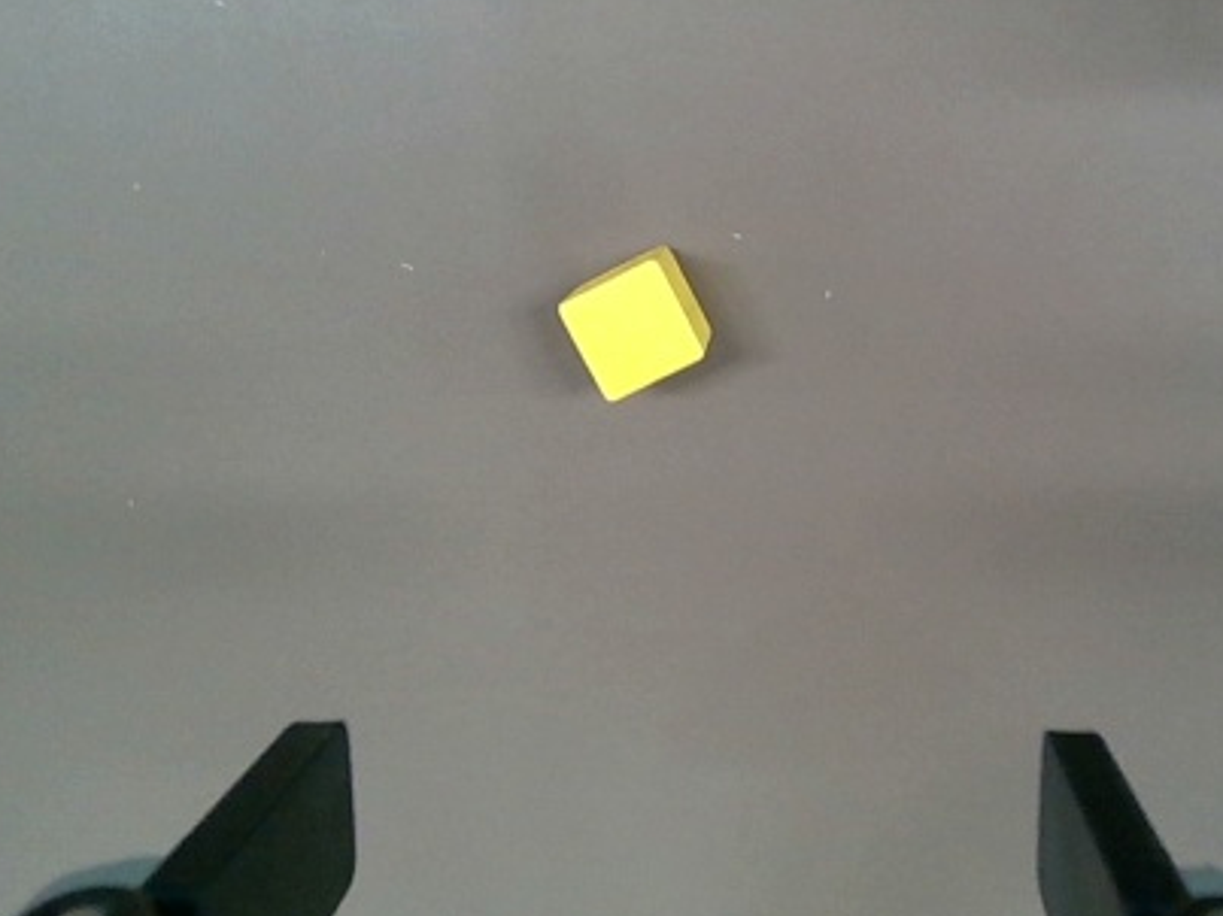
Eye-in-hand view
Set the gripper width for the small yellow cube: how wide is it?
(A) 28 millimeters
(B) 55 millimeters
-> B
